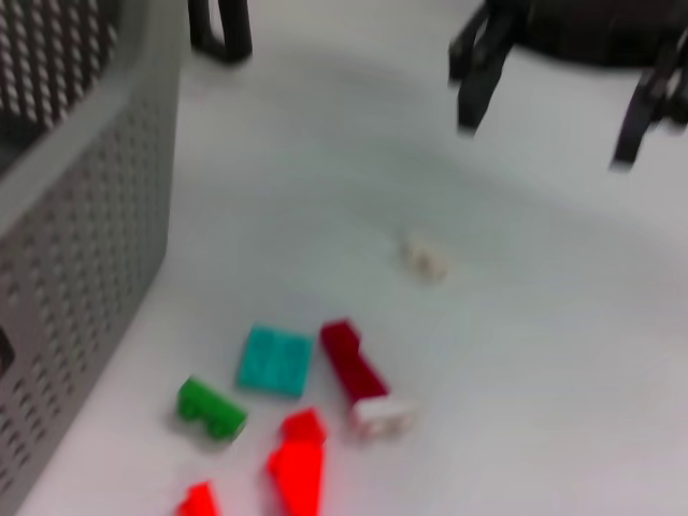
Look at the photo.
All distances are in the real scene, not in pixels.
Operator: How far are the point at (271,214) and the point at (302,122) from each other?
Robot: 9.3 cm
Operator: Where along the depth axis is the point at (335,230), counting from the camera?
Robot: 39.1 cm
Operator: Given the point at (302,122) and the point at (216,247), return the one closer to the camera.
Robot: The point at (216,247)
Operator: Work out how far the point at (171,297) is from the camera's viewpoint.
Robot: 33.7 cm
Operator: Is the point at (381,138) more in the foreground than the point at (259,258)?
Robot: No
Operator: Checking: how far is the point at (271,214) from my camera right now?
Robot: 38.8 cm
